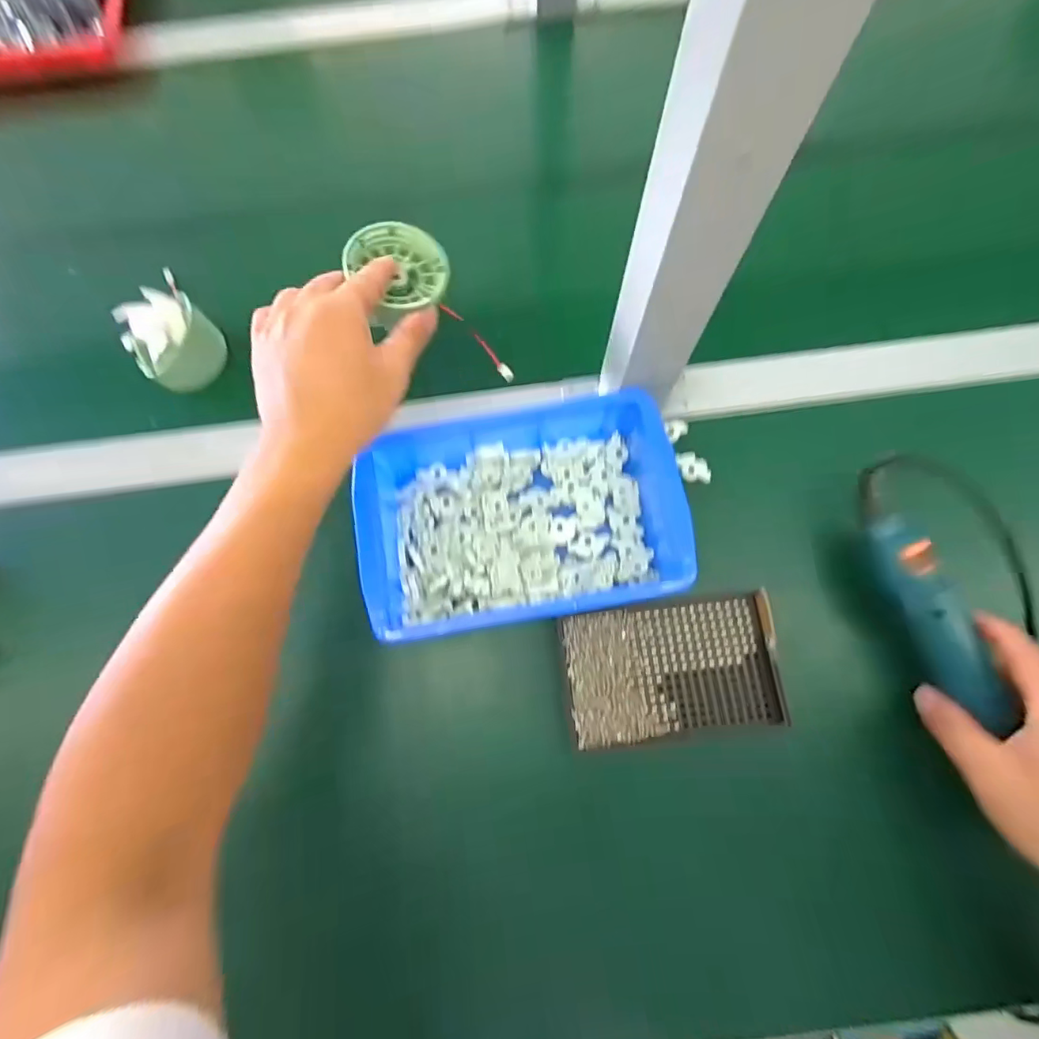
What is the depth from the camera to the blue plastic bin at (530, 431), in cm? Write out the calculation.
Edges: (356, 546), (684, 487)
Real span parallel to the image plane ≈ 22.6 cm
Apparent span = √((684 − 356)² + (546 − 487)²) = 333 px
Focal length ≈ 520 px
Depth = focal length × real span / apparent span = 520 × 22.6 / 333 = 35.3 cm
